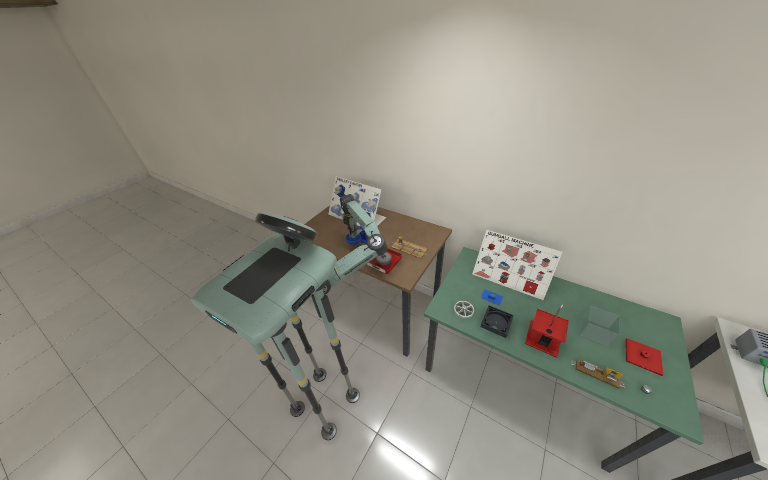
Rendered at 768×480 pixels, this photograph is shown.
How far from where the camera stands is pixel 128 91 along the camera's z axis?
353.7 cm

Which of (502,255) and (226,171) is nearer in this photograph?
(502,255)

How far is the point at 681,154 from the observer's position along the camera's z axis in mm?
1163

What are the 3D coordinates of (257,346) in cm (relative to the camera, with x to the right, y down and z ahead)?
(-61.4, 51.7, 136.0)

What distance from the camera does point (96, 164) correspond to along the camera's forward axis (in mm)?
4277

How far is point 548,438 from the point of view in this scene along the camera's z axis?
1717 mm

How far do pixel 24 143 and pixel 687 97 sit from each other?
21.038ft

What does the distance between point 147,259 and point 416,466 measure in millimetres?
3457

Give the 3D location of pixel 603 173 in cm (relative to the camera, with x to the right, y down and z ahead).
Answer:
(105.4, -31.9, 134.6)

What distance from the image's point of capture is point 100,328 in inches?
98.53

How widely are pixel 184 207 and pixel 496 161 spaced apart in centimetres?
427.5

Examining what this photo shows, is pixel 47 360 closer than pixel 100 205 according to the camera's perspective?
Yes

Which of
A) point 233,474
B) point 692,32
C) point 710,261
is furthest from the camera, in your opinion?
point 233,474

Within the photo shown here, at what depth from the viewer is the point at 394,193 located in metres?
2.130

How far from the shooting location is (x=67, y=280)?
9.827 feet

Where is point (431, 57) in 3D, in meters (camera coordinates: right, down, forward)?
(0.247, -0.950, 1.459)

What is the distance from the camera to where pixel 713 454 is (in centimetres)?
161.9

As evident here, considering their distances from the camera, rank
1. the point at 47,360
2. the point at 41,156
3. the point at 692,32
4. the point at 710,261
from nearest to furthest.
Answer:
the point at 692,32 < the point at 710,261 < the point at 47,360 < the point at 41,156

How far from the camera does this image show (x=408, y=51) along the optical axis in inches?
59.13

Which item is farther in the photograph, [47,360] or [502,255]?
[47,360]

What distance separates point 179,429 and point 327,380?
0.987m

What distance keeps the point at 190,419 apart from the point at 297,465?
2.736ft

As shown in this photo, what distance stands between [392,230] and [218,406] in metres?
1.728
